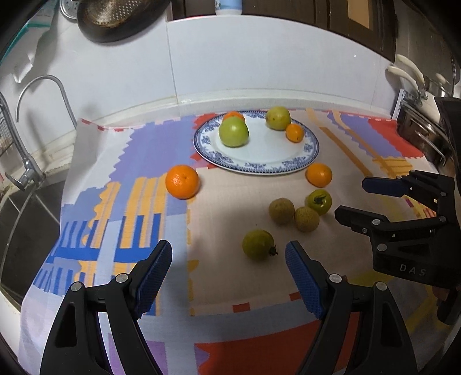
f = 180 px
**After rotating the image a quarter turn to the left, would the big green fruit at (233, 132) sit below or above the green tomato at (319, 202)?
A: above B: below**
B: below

**Which word wrongly describes where the big green fruit at (233, 132) is relative to the green tomato at (319, 202), left or right?
A: right B: left**
A: right

**If the two were slid sideways, each keeping its distance from the camera, until they overlapped in the picture, which of the small green fruit at (258, 245) or the big green fruit at (233, 132) would be partly hidden?
A: the small green fruit B: the big green fruit**
B: the big green fruit

